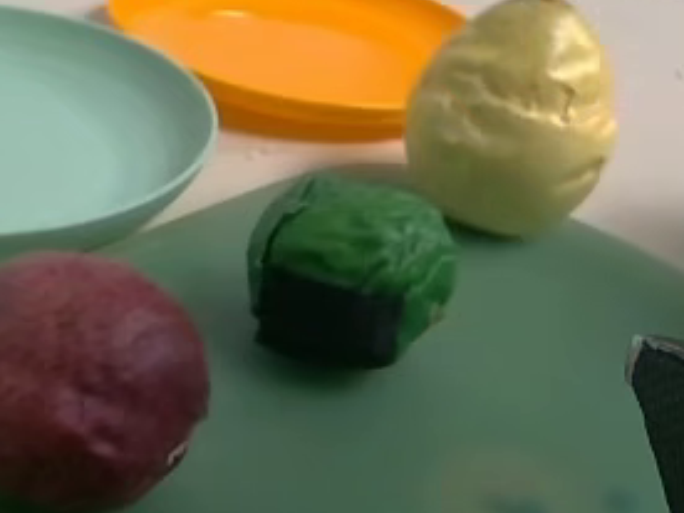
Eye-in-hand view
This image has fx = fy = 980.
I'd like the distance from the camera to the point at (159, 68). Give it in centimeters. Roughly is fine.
42 centimeters
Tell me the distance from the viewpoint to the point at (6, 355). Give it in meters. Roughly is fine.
0.20 meters
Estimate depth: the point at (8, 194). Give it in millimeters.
337 millimeters
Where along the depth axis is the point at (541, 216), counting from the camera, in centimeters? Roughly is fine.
36 centimeters
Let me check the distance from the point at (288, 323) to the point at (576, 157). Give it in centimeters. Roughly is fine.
13 centimeters
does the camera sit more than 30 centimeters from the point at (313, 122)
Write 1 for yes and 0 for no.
1
